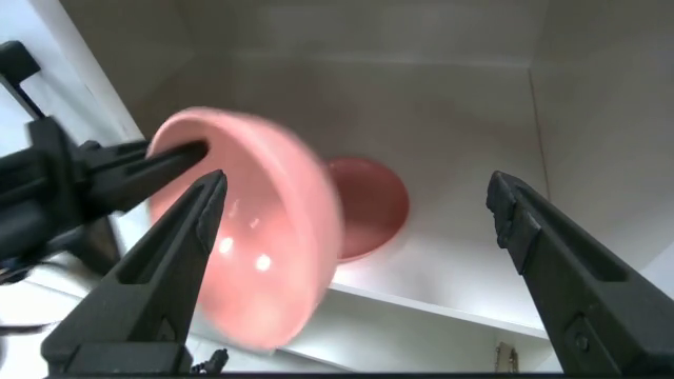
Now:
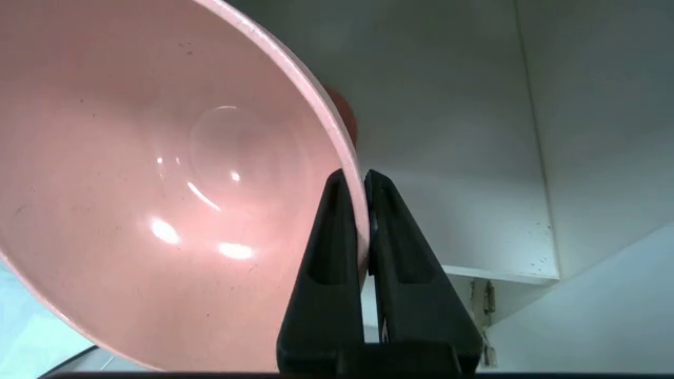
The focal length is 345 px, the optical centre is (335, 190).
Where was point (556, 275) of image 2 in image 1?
hidden
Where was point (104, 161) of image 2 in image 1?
[272, 200]
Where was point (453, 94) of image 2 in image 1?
[487, 179]
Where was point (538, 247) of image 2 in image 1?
hidden
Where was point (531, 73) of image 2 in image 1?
[549, 170]
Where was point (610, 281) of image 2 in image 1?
hidden
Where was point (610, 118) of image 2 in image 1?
[599, 208]
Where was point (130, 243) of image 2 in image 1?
[276, 252]
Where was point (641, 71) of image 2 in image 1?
[615, 179]
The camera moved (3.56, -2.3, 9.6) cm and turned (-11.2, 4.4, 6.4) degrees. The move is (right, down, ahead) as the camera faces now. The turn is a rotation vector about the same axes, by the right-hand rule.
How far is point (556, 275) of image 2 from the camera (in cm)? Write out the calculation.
Match in image 1: hidden, so can't triangulate
Depth by eye ≈ 23.7 cm
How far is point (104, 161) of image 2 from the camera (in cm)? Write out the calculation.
Match in image 1: (272, 200)
Lens distortion: small
Corrected for the turn = (272, 200) rotated by (11.2, -4.4, -6.4) degrees = (241, 140)
Shift in x = 241 − 104 = 137 px
Pixels from centre = 241 − 335 = -94 px
Depth = (focal length × move right − pixels from centre × move ahead) / shift = (345 × 3.56 − (-94) × 9.6) / 137 = (1228.2 − (-902.4)) / 137 = 2130.6 / 137 = 15.6 cm
